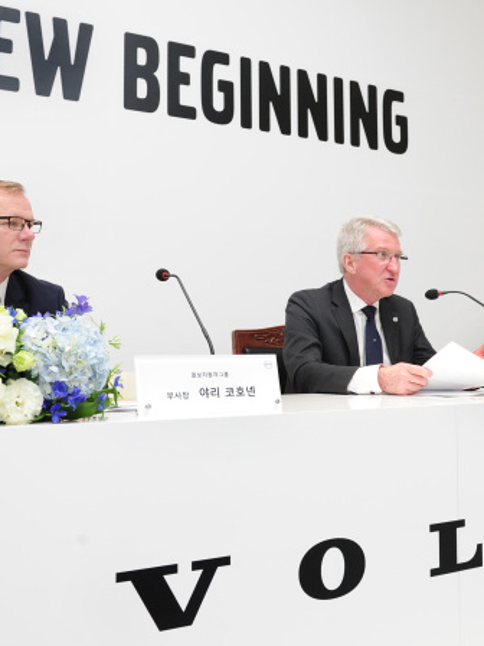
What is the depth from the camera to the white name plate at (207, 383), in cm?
124.7
